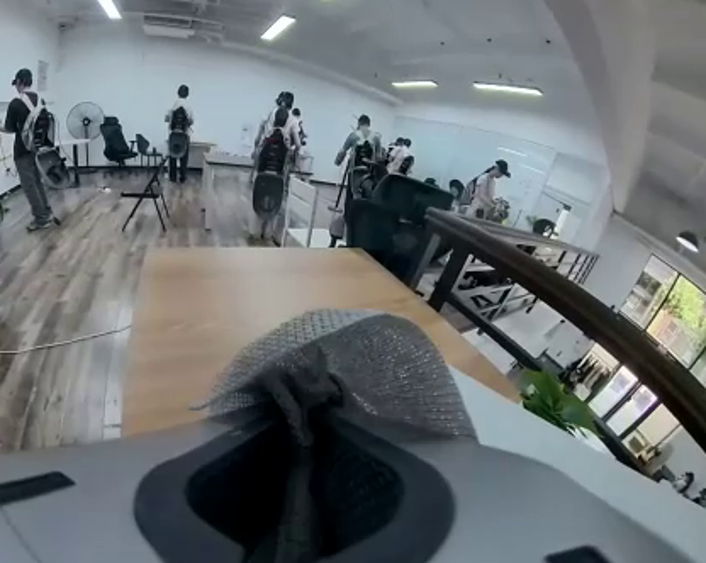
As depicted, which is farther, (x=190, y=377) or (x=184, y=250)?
(x=184, y=250)

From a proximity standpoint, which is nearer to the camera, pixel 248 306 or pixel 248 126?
pixel 248 306

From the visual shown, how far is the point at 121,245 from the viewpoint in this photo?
5.923 feet

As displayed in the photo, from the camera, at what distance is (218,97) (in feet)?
12.854

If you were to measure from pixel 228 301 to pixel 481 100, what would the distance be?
5885mm

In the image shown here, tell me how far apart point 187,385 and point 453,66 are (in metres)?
5.978

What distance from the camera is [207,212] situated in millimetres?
2558

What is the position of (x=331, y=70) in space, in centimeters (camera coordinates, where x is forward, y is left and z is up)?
(451.1, 30.3, 442.0)

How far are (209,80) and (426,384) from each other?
5910 millimetres

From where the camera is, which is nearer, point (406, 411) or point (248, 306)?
point (406, 411)

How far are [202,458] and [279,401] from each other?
0.040 metres

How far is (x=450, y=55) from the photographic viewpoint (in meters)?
3.690

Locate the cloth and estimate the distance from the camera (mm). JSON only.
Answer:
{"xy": [352, 365], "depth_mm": 96}

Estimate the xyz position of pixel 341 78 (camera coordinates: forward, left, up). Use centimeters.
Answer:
(468.6, 10.4, 431.8)

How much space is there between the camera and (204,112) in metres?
3.944

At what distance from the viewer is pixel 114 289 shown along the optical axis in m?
1.371

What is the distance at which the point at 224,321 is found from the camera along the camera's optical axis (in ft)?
1.641

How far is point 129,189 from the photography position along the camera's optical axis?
2.968 m
